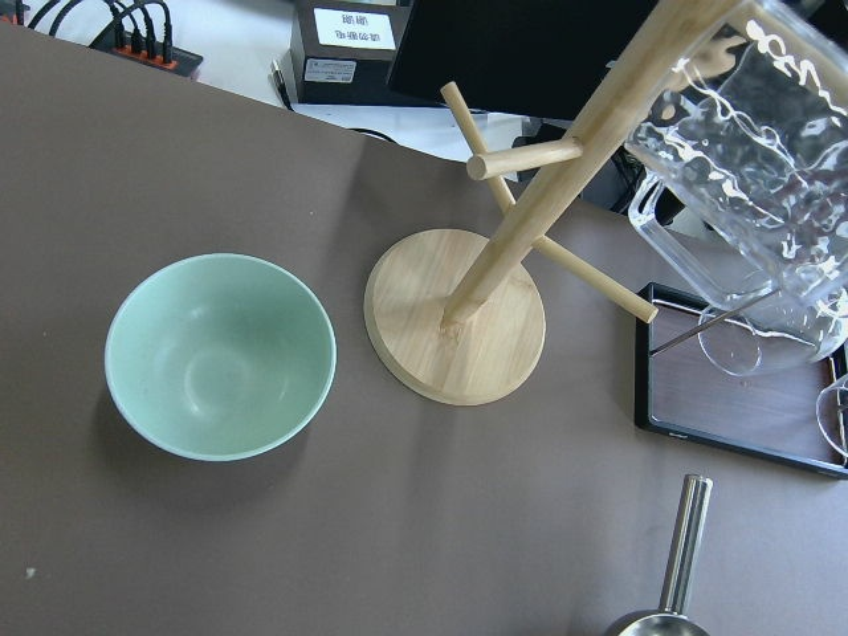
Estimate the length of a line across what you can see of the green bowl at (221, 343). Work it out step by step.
Actual span ≈ 13.3 cm
Edge pixels: (105, 357), (335, 357)
Span in pixels = 335 - 105 = 230 px
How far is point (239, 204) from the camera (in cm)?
48.1
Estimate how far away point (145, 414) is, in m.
0.36
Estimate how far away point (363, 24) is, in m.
0.64
